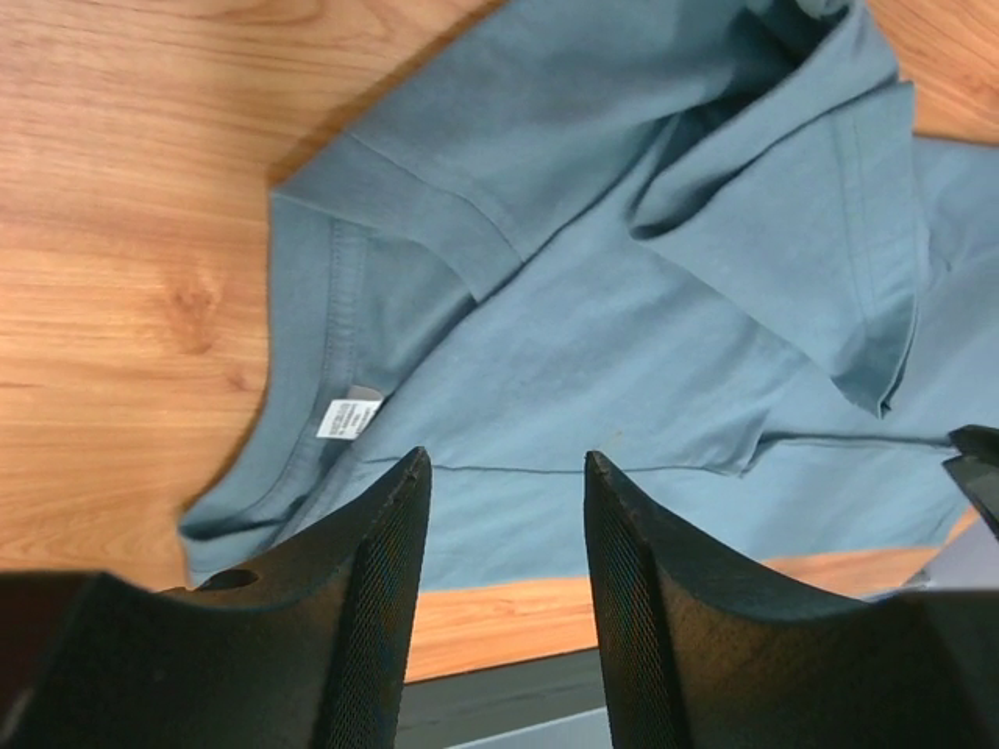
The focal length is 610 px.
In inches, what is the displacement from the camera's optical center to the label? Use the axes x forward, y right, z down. [9.2, -2.4, 0.6]
